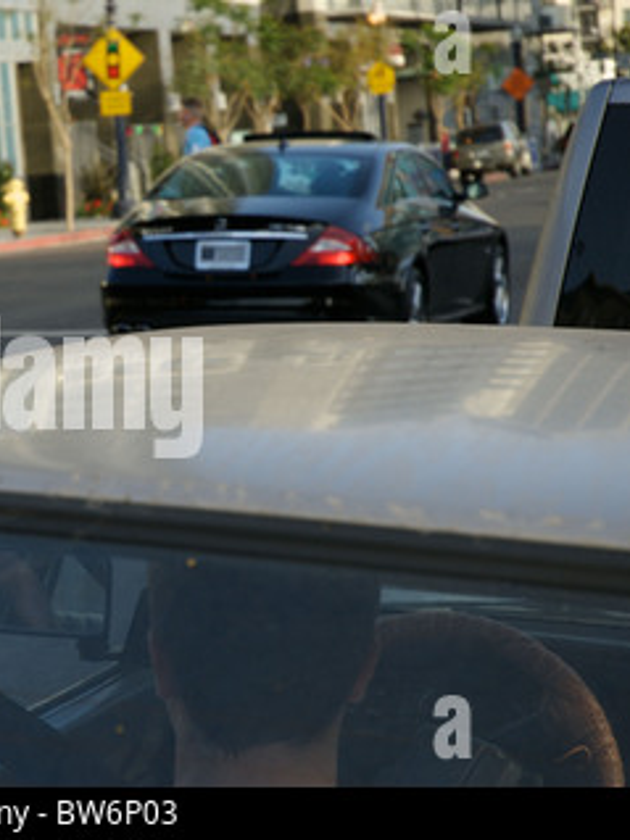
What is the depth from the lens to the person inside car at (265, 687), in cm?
193.4
